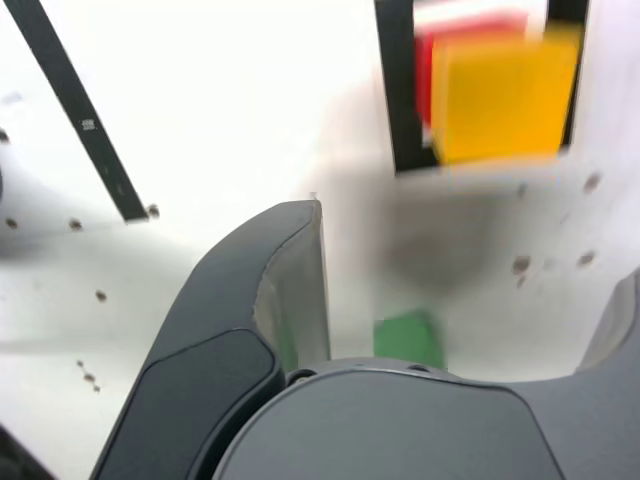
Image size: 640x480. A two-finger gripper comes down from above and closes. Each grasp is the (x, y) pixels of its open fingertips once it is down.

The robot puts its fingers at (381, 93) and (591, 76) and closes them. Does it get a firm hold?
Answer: Yes

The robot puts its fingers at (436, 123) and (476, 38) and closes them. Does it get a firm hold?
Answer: No

